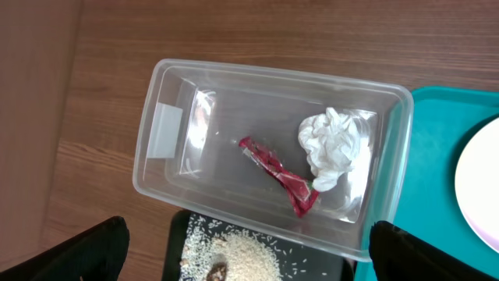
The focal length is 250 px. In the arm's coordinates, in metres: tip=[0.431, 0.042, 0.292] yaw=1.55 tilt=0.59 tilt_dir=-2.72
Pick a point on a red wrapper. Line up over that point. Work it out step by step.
Red wrapper: pixel (302, 194)
Spot straight below the gripper: (302, 179)
Gap right in the image ≈ -0.001 m
Gap up in the image ≈ -0.022 m
Image right, in the arm's axes = (cos(yaw), sin(yaw)) = (cos(1.55), sin(1.55)) = (0.021, 1.000)
Image up, in the arm's axes = (-sin(yaw), cos(yaw)) = (-1.000, 0.021)
Move = gap right × image right + gap up × image up = -0.001 × (0.021, 1.000) + (-0.022) × (-1.000, 0.021) = (0.022, -0.001) m
Target = tip + move = (0.431, 0.042) + (0.022, -0.001) = (0.453, 0.041) m
Distance to move = √(0.022² + (-0.001)²) = 0.022 m
Lined up to begin with (within 0.02 m)? 0.022 ≥ 0.02, so no
